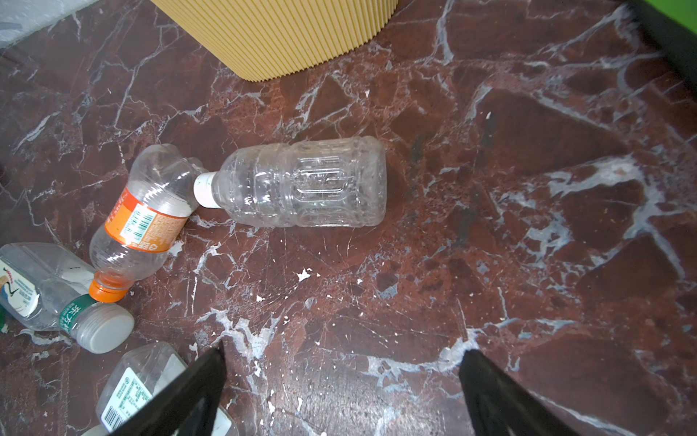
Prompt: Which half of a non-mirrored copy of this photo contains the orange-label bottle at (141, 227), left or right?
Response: Left

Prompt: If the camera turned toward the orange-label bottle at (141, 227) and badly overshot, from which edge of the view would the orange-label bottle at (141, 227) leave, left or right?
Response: Right

